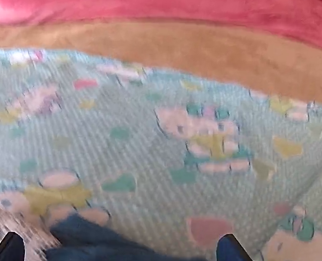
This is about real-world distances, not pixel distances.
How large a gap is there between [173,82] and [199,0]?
14.41 inches

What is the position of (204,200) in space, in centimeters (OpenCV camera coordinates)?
(3.8, 5.8, 21.8)

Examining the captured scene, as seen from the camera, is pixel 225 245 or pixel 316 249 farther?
pixel 316 249

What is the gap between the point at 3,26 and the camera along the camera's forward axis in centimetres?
69.7

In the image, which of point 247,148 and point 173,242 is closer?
point 173,242

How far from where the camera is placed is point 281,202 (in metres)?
0.217

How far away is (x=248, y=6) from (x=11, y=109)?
588mm

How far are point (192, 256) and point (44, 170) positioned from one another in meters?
0.159

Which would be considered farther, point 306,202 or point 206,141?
point 206,141

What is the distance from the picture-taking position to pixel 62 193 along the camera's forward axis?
21.4cm

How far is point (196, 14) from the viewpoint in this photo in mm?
611

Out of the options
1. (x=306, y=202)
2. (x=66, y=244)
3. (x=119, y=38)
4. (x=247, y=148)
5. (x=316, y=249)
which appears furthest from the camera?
(x=119, y=38)

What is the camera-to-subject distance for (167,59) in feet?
1.393

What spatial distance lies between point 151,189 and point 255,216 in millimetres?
94

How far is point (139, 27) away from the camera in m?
0.566

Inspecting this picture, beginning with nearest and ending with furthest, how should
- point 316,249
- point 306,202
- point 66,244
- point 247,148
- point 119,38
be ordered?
1. point 66,244
2. point 316,249
3. point 306,202
4. point 247,148
5. point 119,38

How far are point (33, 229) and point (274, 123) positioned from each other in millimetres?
277

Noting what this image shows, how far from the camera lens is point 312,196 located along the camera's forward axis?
0.713 feet

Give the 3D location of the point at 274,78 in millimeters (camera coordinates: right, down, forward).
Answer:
(185, -88, 398)

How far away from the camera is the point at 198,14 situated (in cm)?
61.1

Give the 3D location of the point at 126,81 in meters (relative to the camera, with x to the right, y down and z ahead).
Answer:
(-0.046, -0.068, 0.361)

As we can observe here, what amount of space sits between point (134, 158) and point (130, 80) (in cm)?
14.9

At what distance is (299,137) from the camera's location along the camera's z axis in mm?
284
